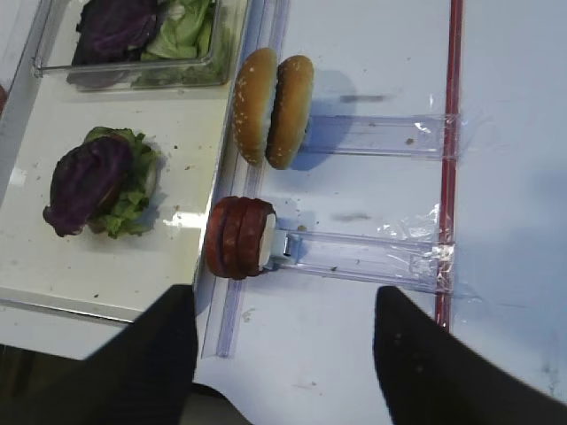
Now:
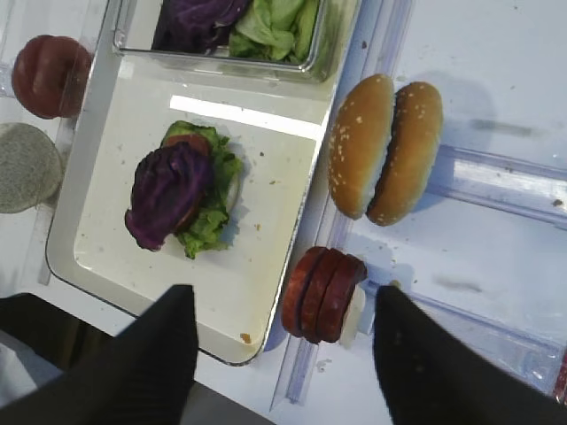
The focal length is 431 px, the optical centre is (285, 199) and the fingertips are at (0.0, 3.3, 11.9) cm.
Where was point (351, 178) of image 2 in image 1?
[251, 112]
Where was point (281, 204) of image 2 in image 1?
[196, 184]
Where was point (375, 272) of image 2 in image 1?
[284, 222]
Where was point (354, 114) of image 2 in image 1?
[248, 68]
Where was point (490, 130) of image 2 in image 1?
[354, 101]
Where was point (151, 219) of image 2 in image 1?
[71, 203]
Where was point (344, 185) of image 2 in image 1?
[245, 120]
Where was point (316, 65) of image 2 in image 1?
[216, 66]
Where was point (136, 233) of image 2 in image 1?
[56, 221]
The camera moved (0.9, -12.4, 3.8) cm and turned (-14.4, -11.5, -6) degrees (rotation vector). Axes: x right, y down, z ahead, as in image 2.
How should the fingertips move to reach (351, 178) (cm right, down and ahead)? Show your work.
Match in image 1: (251, 112)
Lens distortion: small
With the camera's turn undone = (251, 112) rotated by (14.4, 11.5, 6) degrees = (355, -9)
Disparity in y = -9 − 178 = -187 px
Pixels from centre = -9 − 199 = -208 px
Depth = (focal length × move down − pixels from centre × move ahead) ÷ disparity = (431 × (-12.4) − (-208) × 3.8) ÷ (-187) = (-5344.4 − (-790.4)) ÷ (-187) = -4554 ÷ (-187) = 24.4 cm
Right of the camera = (x − centre x) × depth ÷ focal length = (351 − 285) × 24.4 ÷ 431 = 3.7 cm
Down from the camera = (y − centre y) × depth ÷ focal length = (178 − 199) × 24.4 ÷ 431 = -1.2 cm
From the fingertips = (right, down, depth) − fingertips = (3.7, -1.2, 24.4) − (0.0, 3.3, 11.9) = (3.7, -4.5, 12.5) cm
If I closed now, would that point be between the fingertips? no
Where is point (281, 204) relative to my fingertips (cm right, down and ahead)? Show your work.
Match in image 1: (196, 184)
Lens distortion: small
With the camera's turn undone = (196, 184) rotated by (14.4, 11.5, 6) degrees = (290, 69)
Disparity in y = 69 − 204 = -135 px
Pixels from centre = 69 − 199 = -130 px
Depth = (focal length × move down − pixels from centre × move ahead) ÷ disparity = (431 × (-12.4) − (-130) × 3.8) ÷ (-135) = (-5344.4 − (-494)) ÷ (-135) = -4850.4 ÷ (-135) = 35.9 cm
Right of the camera = (x − centre x) × depth ÷ focal length = (281 − 285) × 35.9 ÷ 431 = -0.3 cm
Down from the camera = (y − centre y) × depth ÷ focal length = (204 − 199) × 35.9 ÷ 431 = 0.4 cm
From the fingertips = (right, down, depth) − fingertips = (-0.3, 0.4, 35.9) − (0.0, 3.3, 11.9) = (-0.3, -2.9, 24.0) cm
If I closed now, would that point be between the fingertips? no
